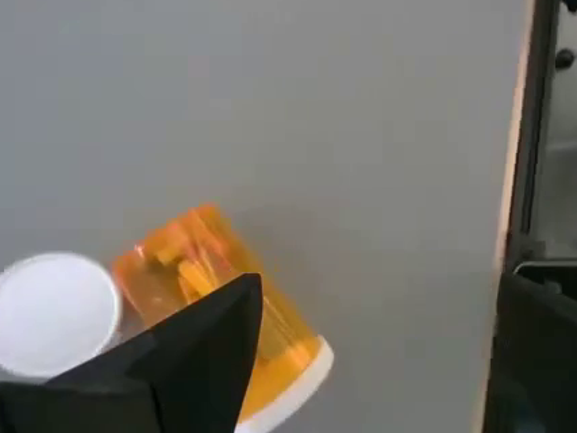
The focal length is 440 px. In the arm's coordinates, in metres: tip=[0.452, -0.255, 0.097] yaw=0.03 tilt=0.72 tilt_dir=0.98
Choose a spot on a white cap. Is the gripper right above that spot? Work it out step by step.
White cap: pixel (49, 314)
Going straight down, the gripper lands at: (280, 300)
Gap right in the picture ≈ -0.072 m
Gap up in the picture ≈ -0.005 m
Picture right, in the arm's axes = (cos(yaw), sin(yaw)) = (cos(0.03), sin(0.03)) = (1.000, 0.030)
Picture up, in the arm's axes = (-sin(yaw), cos(yaw)) = (-0.030, 1.000)
Move = gap right * picture right + gap up * picture up = -0.072 * (1.000, 0.030) + (-0.005) * (-0.030, 1.000) = (-0.072, -0.007) m
Goal = tip + move = (0.452, -0.255) + (-0.072, -0.007) = (0.380, -0.262) m
Length of the move = sqrt((-0.072)^2 + (-0.007)^2) = 0.072 m
Lined up (within 0.02 m)? 0.072 >= 0.02, so no
